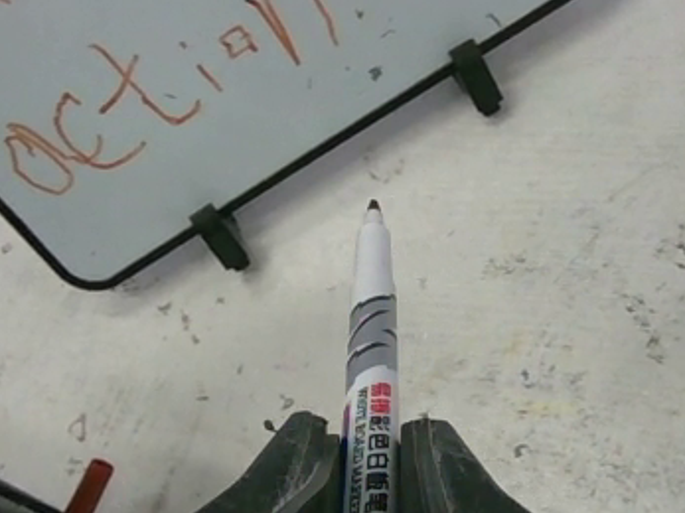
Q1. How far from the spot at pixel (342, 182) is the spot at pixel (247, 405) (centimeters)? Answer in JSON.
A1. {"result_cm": 11.8}

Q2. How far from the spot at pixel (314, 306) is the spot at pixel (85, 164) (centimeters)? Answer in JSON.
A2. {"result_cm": 12.4}

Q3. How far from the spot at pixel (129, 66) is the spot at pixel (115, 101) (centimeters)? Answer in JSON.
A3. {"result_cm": 1.8}

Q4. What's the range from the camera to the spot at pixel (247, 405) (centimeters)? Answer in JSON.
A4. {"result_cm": 39.0}

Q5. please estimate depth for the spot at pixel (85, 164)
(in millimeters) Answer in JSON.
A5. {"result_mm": 404}

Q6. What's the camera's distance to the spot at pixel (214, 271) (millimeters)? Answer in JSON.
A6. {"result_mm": 436}

